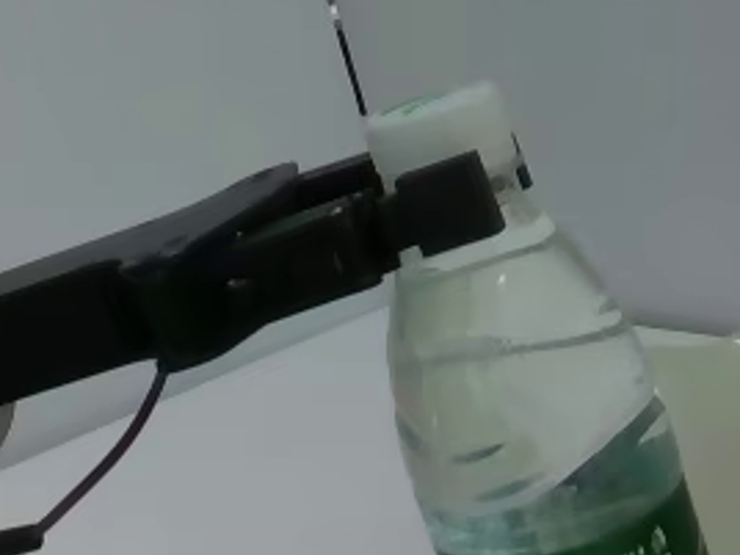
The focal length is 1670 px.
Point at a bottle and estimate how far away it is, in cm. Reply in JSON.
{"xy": [539, 445], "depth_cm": 35.1}
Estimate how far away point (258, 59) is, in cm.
97.7
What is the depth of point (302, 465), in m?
0.767
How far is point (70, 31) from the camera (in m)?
0.929
